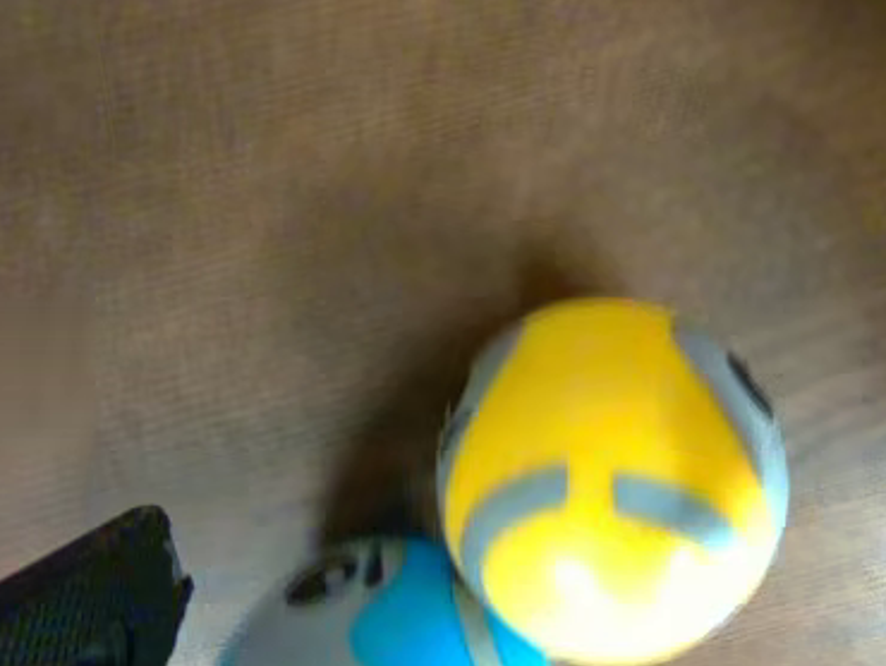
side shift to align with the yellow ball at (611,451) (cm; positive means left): -0.8
